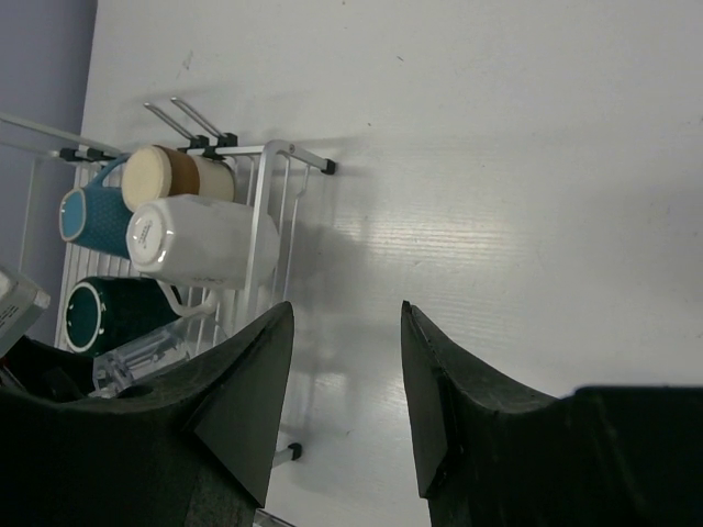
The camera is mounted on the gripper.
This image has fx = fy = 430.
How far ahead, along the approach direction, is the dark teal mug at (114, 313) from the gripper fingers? 14.3 cm
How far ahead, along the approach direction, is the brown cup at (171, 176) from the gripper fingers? 22.3 cm
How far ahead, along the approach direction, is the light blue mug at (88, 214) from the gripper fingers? 20.7 cm
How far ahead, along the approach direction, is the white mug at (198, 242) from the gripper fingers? 14.6 cm
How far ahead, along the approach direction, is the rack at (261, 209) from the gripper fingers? 18.7 cm
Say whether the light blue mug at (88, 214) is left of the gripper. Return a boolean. True
